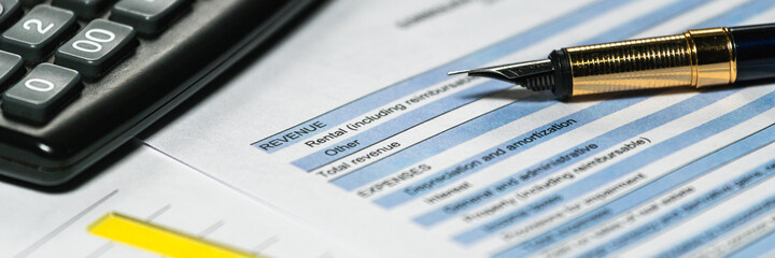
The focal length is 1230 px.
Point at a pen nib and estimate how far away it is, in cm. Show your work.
Location: (518, 73)
Endpoints: (447, 73), (552, 76)
Span in the image = √((552 - 447)² + (76 - 73)²) = 105 px
Real span ≈ 1.9 cm
Distance from the camera = focal length × real span / span in the image = 1230 × 1.9 / 105 = 22.3 cm
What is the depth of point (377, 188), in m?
0.207
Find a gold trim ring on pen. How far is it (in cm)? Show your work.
Location: (654, 63)
Endpoints: (571, 70), (734, 55)
Span in the image = √((734 - 571)² + (70 - 55)²) = 164 px
Real span ≈ 2.9 cm
Distance from the camera = focal length × real span / span in the image = 1230 × 2.9 / 164 = 21.8 cm
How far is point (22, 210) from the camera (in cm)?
20.7
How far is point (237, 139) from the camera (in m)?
0.222
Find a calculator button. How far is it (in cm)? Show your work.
Location: (97, 47)
Endpoints: (56, 63), (134, 31)
Span in the image = √((134 - 56)² + (63 - 31)²) = 84 px
Real span ≈ 1.5 cm
Distance from the camera = focal length × real span / span in the image = 1230 × 1.5 / 84 = 22.0 cm
